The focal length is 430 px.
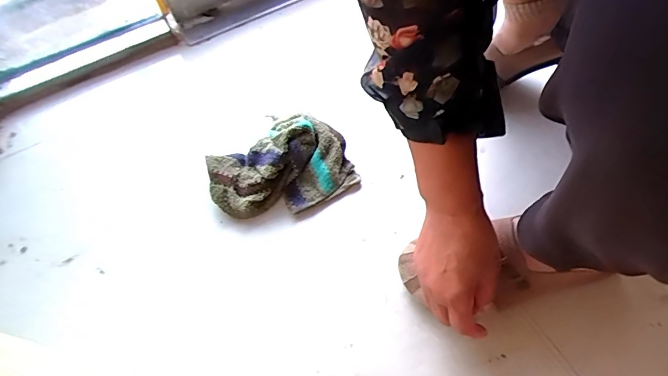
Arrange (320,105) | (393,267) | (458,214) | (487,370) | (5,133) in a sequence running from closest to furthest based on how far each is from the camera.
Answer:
(458,214) → (487,370) → (393,267) → (5,133) → (320,105)

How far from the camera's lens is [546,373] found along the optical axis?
447 mm

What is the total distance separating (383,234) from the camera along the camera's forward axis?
53.8cm

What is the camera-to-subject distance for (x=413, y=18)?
0.303 metres

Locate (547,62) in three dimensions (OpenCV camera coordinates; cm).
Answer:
(28.9, -17.0, 58.7)

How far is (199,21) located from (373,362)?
2.017 feet

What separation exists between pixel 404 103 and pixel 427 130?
0.094 feet

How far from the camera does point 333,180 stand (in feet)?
1.834

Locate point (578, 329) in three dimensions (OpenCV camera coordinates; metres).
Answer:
(0.268, 0.155, 0.473)

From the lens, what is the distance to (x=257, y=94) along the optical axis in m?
0.957

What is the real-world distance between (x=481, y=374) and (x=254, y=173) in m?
0.345

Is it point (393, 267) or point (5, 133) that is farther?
point (5, 133)

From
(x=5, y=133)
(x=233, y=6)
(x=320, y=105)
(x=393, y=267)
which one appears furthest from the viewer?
(x=320, y=105)

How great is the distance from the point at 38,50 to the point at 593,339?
2.719ft

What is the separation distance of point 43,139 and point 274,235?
0.398 metres

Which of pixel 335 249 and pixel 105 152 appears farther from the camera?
pixel 105 152

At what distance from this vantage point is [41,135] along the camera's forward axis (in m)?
0.646

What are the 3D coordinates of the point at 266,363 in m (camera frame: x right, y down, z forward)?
(-0.073, 0.191, 0.471)

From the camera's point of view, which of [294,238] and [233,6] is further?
[233,6]

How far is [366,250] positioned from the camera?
53.0cm

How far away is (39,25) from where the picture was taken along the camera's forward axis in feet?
2.183

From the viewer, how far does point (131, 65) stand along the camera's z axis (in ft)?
2.340

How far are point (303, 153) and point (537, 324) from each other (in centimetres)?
33.3
